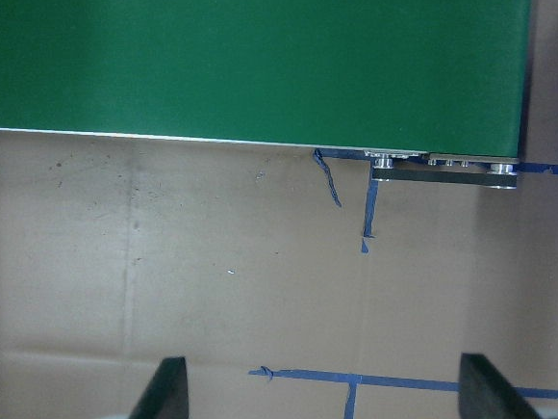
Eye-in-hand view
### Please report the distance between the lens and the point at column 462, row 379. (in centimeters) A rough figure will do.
14 cm

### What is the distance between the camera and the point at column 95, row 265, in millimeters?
485 mm

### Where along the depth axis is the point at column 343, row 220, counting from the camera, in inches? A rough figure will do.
18 in

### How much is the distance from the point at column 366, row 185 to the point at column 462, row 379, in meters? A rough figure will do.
0.33 m

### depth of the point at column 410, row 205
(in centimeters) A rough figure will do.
46 cm

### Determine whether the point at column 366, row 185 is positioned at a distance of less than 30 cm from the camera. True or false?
false

